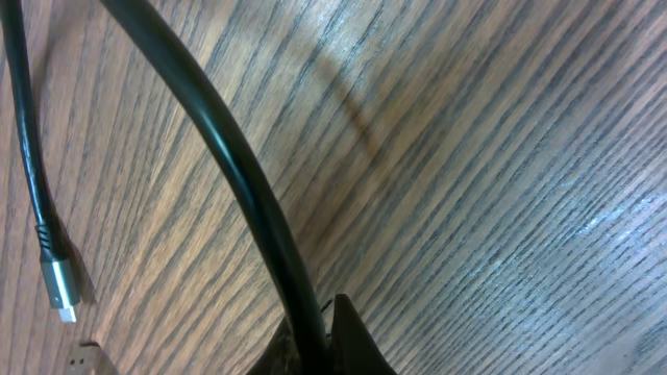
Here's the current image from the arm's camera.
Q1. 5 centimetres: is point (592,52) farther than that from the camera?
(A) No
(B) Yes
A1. (B)

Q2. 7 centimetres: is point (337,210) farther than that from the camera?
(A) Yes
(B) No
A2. (A)

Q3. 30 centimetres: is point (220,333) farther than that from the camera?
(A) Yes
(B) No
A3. (B)

